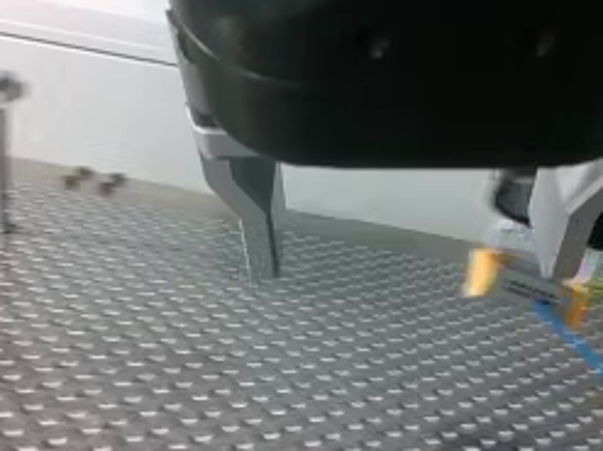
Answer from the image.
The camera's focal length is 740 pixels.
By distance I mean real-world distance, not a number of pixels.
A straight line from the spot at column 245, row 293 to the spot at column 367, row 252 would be 139 mm long.
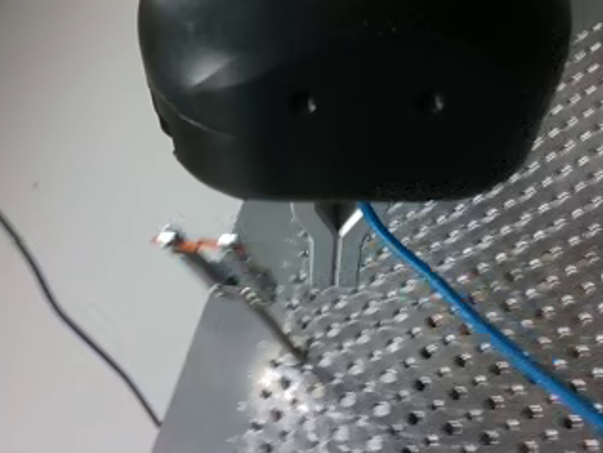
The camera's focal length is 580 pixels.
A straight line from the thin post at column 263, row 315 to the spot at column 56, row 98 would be 1315 mm long.
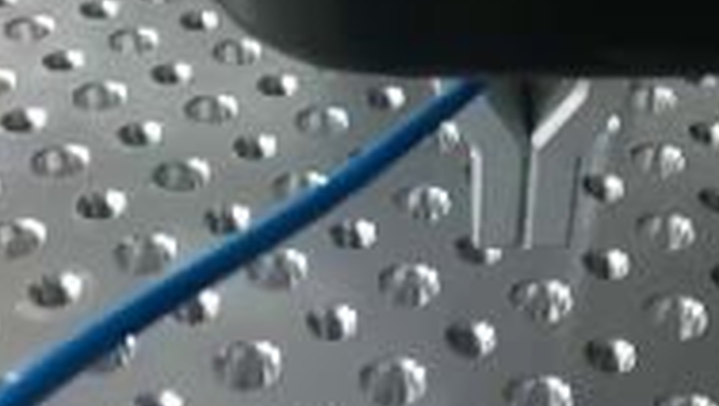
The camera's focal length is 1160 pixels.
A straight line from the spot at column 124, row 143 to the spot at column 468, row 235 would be 62 mm long.
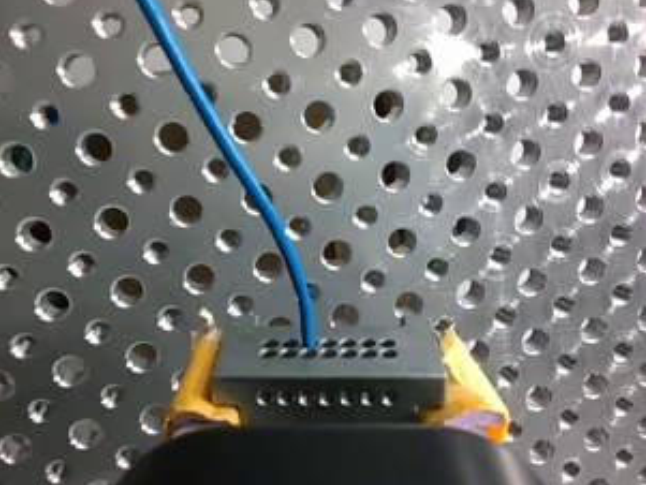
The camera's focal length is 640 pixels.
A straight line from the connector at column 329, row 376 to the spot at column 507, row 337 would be 105 mm long.
